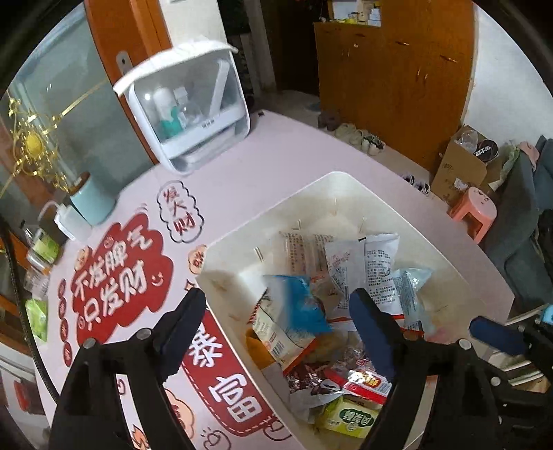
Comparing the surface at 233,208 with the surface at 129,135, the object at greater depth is the surface at 129,135.
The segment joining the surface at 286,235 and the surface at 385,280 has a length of 13.1 cm.
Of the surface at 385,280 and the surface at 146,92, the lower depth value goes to the surface at 385,280.
